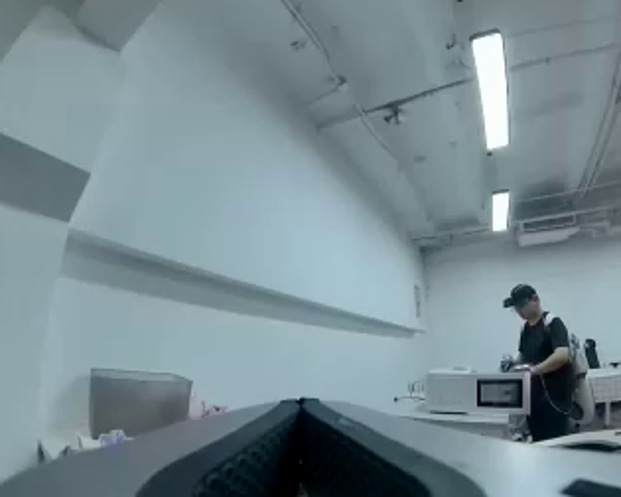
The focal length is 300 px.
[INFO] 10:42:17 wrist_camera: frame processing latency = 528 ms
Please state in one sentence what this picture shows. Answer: The picture shows a white-walled room in which a person in dark clothing stands at a white, box-shaped appliance, with dark gripper jaws visible in the foreground.
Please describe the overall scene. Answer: The scene is a bright indoor space with white walls, pipes along the ceiling and two lit rectangular light fixtures. On the right, a person wearing a dark cap and a black top looks down beside a white appliance with a dark window. Dark gripper jaws occupy the bottom of the view, and a translucent greyish container stands near the wall on the left.
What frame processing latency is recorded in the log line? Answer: The recorded frame processing latency is 528 ms.
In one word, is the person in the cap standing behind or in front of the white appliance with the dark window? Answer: Behind
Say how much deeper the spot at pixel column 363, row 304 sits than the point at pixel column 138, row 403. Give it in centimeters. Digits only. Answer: 199
